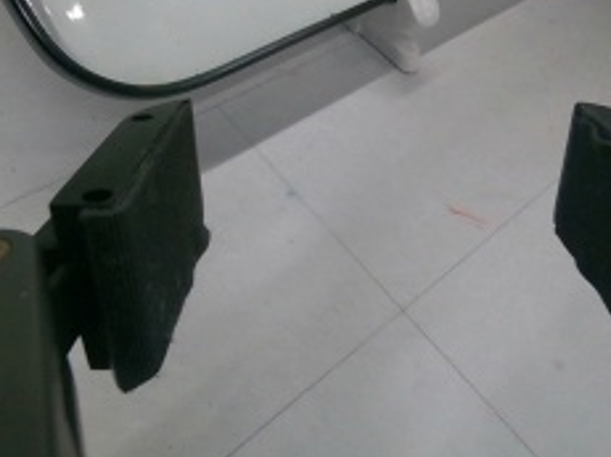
<question>From this vantage point, how far off is pixel (115,210)? [m]</question>
<answer>about 0.076 meters</answer>
<question>Quick one: depth of pixel (268,437)? [m]</question>
<answer>about 0.142 meters</answer>
<question>Checking: how far is pixel (141,318) from my camera right now? [m]</question>
<answer>about 0.083 meters</answer>
<question>Which is farther from the spot the photo was taken from, pixel (1,244) or pixel (585,22)?</question>
<answer>pixel (585,22)</answer>
<question>Check whether the distance from the camera to pixel (215,418) is below 0.3 meters. Answer yes or no.</question>
<answer>yes</answer>
<question>Tell me the distance from the camera to pixel (437,265). [m]</question>
<answer>about 0.174 meters</answer>
